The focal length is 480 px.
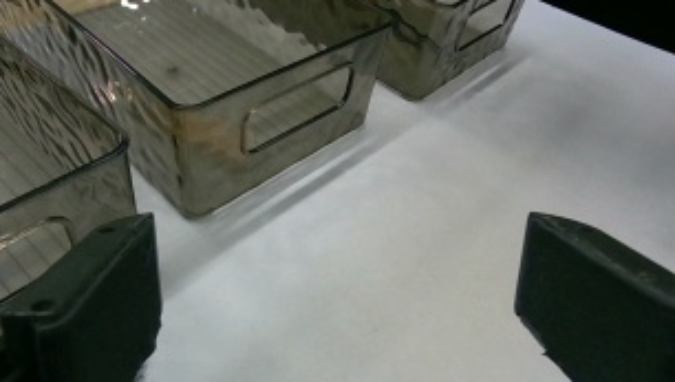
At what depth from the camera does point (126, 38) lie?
14.46 inches

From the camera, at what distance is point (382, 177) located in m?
0.304

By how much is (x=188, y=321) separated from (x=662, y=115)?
404 millimetres

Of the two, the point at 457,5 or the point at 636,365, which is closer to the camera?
the point at 636,365

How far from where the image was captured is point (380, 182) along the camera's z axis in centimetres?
30.1

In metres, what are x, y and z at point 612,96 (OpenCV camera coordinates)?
(0.229, -0.079, 0.419)

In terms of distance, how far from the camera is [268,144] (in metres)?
0.261

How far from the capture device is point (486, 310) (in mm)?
247

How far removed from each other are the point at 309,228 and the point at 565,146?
0.686ft

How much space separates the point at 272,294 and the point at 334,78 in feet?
0.490

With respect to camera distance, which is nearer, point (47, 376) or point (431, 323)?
point (47, 376)

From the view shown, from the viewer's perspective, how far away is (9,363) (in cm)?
5.9

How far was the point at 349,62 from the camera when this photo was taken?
0.902 ft

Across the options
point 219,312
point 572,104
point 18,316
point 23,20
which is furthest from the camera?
point 572,104

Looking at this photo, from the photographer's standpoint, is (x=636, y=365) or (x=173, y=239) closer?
(x=636, y=365)

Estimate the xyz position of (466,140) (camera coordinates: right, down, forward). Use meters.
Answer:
(0.090, -0.035, 0.346)

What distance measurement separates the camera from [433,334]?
0.760 ft

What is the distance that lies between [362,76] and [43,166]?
0.195 metres

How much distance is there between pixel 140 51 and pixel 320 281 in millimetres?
238

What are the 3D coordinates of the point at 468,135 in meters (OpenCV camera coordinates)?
(0.092, -0.039, 0.349)

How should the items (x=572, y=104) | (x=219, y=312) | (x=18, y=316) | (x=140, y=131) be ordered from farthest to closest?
(x=572, y=104)
(x=140, y=131)
(x=219, y=312)
(x=18, y=316)

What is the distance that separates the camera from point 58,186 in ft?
0.536

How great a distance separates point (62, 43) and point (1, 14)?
10.9 centimetres
